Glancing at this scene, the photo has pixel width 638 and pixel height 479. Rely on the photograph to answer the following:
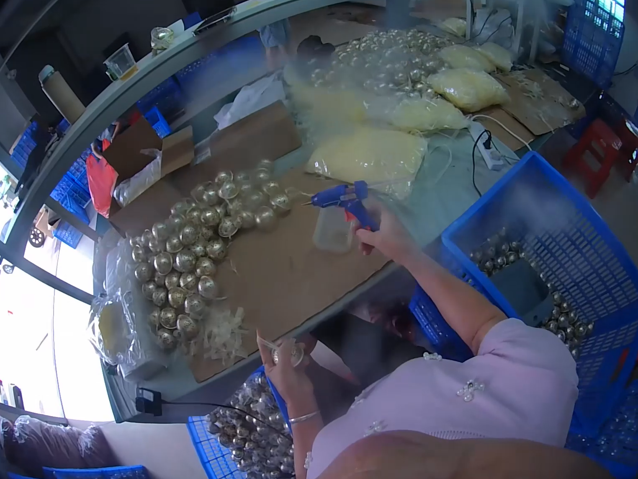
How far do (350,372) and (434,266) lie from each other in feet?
1.443

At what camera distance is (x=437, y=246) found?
0.533 m

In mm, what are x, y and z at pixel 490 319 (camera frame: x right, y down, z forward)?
(312, 146, 378)

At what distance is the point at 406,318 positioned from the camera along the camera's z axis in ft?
3.547

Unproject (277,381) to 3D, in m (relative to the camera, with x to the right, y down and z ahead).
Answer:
(-0.073, 0.244, 0.393)

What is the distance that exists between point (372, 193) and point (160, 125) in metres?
2.274

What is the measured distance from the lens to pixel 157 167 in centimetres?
62.1

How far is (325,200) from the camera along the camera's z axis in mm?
438

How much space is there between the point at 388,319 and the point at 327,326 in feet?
1.756

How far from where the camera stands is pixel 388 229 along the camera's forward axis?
415 mm

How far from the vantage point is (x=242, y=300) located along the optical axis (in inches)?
22.63

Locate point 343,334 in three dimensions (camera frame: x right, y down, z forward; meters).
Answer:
(0.065, 0.253, 0.656)

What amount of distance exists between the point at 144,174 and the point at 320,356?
30.60 inches

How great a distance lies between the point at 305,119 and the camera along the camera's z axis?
76.8cm

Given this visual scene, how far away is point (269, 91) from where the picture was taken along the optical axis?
0.885 metres

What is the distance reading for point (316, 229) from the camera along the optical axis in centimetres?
58.5

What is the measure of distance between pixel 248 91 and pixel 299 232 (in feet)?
2.297
